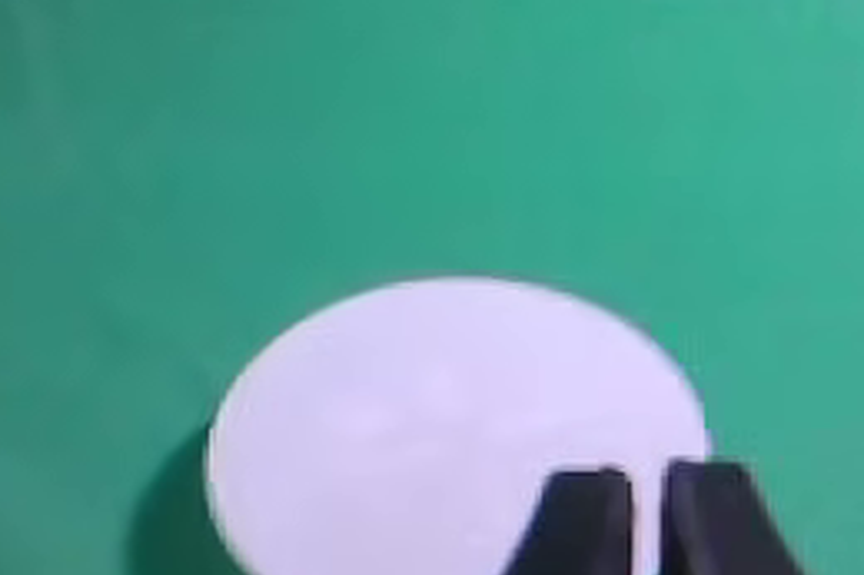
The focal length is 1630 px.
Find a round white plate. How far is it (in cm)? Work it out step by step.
Position in the image: (383, 450)
Endpoints: (221, 530), (686, 380)
Apparent size = √((686 - 221)² + (530 - 380)²) = 489 px
Physical size ≈ 11.7 cm
Depth = focal length · physical size / apparent size = 1630 · 11.7 / 489 = 39.0 cm
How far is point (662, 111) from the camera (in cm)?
51.9
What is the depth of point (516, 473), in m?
0.38
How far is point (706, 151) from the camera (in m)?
0.50
